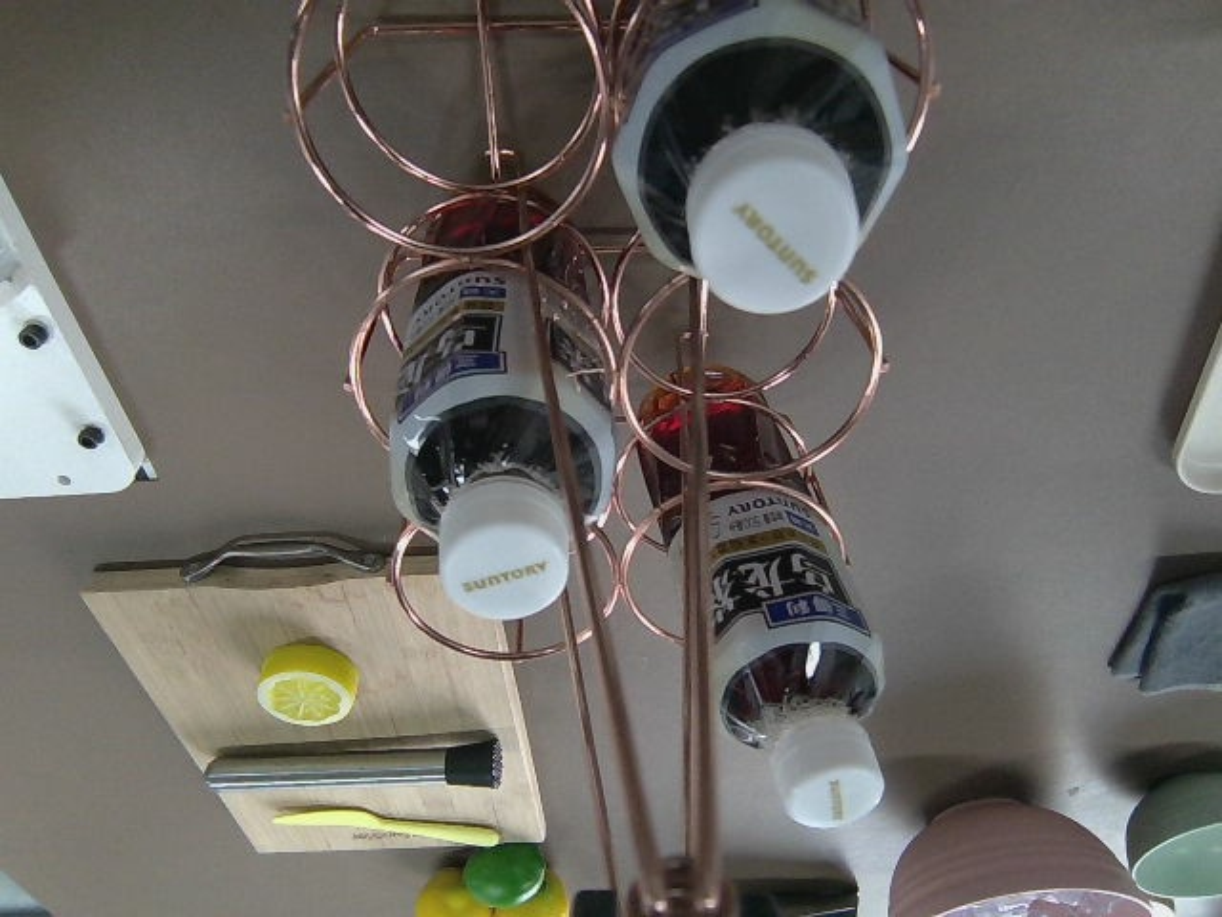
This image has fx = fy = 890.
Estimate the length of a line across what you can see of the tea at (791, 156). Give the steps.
Real size: about 7.1 cm
Edges: (611, 156), (905, 156)
Apparent size = 905 - 611 = 294 px
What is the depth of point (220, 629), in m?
0.526
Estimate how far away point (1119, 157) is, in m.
0.367
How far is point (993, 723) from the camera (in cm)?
63.9
